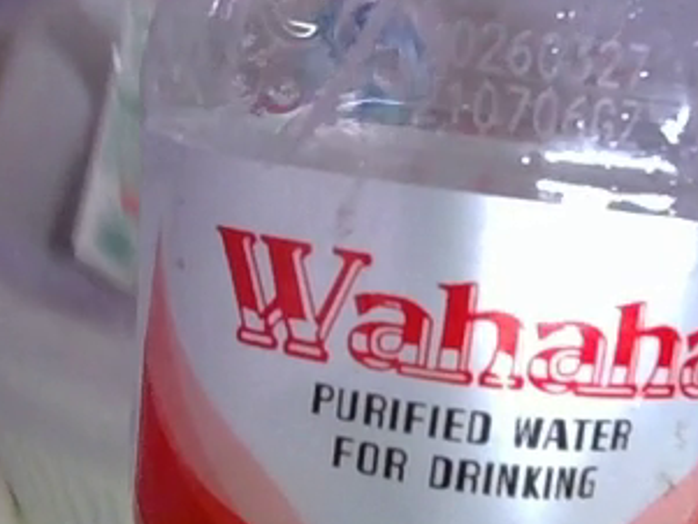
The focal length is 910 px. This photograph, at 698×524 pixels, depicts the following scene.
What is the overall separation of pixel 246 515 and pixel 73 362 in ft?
0.645

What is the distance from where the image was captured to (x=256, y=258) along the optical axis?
6.6 cm

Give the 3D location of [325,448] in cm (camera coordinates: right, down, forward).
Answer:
(-0.2, 1.3, 6.7)

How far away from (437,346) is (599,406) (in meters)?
0.013

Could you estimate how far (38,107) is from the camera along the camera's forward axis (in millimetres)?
427

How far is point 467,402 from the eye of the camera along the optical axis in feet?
0.212

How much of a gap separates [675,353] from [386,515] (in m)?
0.024

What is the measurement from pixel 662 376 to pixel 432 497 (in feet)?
0.063

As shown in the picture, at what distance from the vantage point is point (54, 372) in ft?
0.845

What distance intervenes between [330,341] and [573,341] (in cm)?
1.7

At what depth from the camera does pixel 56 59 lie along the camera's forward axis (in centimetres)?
42.6

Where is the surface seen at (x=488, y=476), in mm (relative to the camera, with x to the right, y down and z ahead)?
(10, 15, 65)

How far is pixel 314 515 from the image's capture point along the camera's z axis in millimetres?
68

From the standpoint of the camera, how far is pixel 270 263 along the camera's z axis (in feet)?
0.216

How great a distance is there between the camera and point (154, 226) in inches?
2.91

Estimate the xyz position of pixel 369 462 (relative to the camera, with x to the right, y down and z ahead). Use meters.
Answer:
(0.002, 0.014, 0.066)

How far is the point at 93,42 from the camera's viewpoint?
43.5cm
